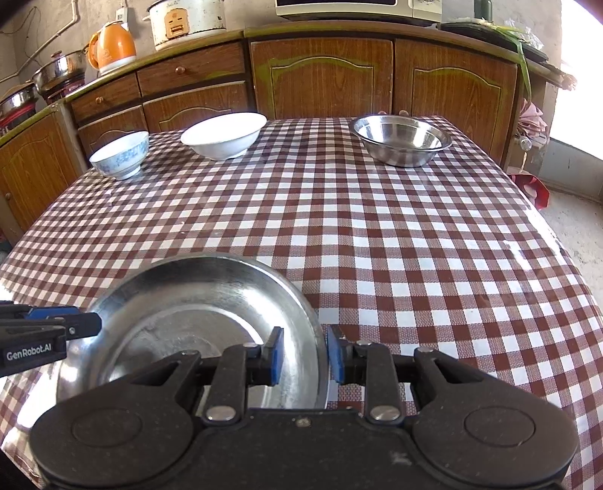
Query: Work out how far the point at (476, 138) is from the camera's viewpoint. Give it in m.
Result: I'd estimate 0.644 m.
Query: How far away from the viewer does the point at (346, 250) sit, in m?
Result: I'd estimate 0.268 m.
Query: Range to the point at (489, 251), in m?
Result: Its depth is about 0.253 m.
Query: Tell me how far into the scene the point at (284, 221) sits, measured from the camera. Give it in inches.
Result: 12.2 in from the camera.
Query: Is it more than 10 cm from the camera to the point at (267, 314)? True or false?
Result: true
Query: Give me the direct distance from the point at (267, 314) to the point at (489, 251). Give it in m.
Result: My estimate is 0.240 m.
